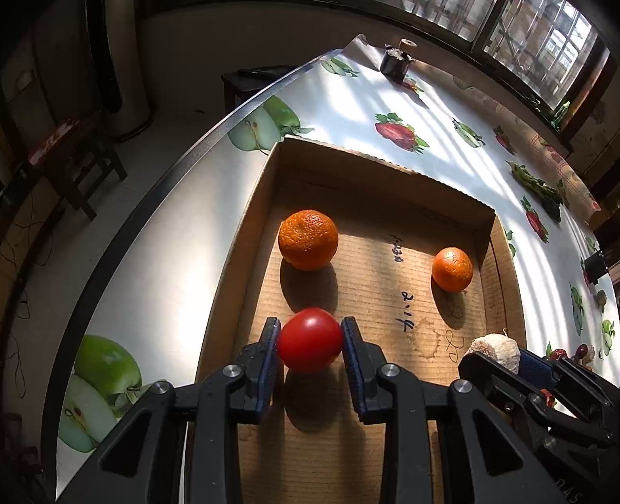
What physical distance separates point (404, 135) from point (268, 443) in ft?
1.10

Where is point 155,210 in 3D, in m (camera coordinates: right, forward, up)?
(-0.096, 0.128, 0.027)

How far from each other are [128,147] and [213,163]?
163.6 cm

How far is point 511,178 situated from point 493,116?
23.4 centimetres

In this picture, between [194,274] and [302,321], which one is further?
[194,274]

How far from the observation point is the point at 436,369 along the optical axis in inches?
5.31

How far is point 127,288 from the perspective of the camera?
11.0 cm

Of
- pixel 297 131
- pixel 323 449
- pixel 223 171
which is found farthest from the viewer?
pixel 297 131

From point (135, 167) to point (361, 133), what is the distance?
142.1 cm

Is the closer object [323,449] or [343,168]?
[323,449]

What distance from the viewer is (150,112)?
130.7 centimetres

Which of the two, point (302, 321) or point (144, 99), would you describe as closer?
point (302, 321)

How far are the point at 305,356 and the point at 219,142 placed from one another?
159 millimetres

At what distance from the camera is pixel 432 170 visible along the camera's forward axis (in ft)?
0.79

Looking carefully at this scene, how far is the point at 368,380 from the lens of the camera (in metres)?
0.07

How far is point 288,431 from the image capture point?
4.19 inches

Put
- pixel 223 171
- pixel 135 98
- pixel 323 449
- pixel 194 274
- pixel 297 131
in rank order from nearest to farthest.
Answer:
pixel 323 449, pixel 194 274, pixel 223 171, pixel 297 131, pixel 135 98

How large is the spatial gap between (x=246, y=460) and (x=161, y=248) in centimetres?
13.3

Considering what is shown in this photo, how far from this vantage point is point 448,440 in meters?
0.05

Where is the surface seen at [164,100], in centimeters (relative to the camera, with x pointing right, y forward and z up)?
(-105.9, 128.0, 111.7)

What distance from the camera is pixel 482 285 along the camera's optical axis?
0.582 feet

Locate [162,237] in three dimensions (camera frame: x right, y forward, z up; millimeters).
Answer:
(-90, 128, 9)

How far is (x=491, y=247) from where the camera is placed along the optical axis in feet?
0.58
